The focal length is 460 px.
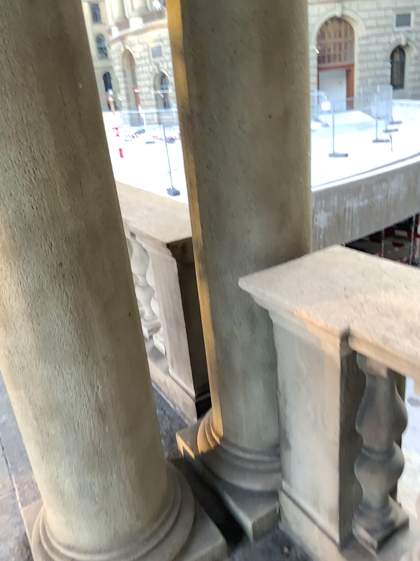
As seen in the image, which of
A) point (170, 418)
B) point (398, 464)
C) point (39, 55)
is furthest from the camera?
point (170, 418)

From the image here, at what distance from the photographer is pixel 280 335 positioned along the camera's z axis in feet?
4.56

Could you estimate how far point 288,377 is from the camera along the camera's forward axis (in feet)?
4.62

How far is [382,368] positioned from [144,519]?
0.89 m

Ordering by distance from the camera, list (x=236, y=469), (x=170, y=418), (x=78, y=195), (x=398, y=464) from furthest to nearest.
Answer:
(x=170, y=418)
(x=236, y=469)
(x=398, y=464)
(x=78, y=195)

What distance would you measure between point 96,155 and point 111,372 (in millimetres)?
576

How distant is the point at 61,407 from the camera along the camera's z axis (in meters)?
1.25

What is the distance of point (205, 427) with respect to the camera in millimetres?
1912

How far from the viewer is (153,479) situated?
1.49 meters

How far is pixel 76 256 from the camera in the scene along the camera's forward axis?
112 cm

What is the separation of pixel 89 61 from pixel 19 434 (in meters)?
1.04

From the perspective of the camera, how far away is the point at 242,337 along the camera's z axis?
1568 mm

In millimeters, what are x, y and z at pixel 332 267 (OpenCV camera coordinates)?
(351, -20, 1320)

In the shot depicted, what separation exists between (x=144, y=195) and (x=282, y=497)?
56.1 inches

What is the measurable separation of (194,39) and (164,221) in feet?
2.81

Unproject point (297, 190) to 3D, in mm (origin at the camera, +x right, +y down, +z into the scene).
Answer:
(274, -258, 1436)

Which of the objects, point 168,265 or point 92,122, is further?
point 168,265

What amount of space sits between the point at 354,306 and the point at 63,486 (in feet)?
3.23

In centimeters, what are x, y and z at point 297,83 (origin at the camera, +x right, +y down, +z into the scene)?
(25, -54, 132)

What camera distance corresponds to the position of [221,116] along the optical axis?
1.31 metres

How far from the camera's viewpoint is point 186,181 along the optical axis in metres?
1.49

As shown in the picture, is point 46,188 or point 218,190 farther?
point 218,190

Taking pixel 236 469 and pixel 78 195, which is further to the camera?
pixel 236 469
